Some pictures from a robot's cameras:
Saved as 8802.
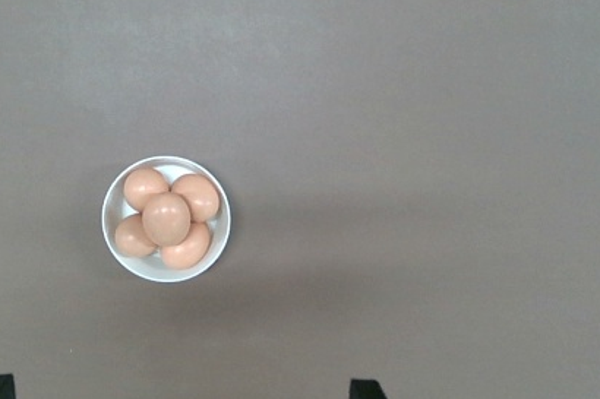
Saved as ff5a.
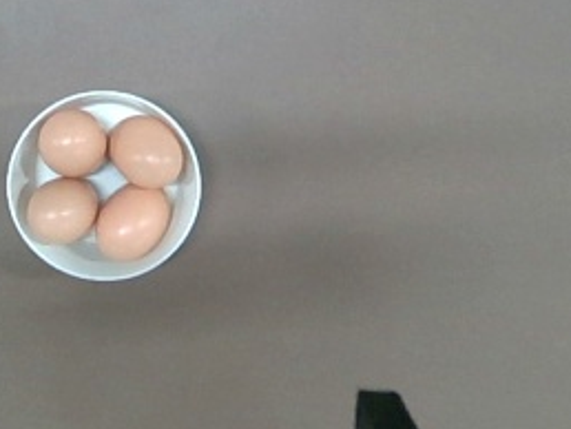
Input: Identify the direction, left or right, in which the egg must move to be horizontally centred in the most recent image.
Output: right
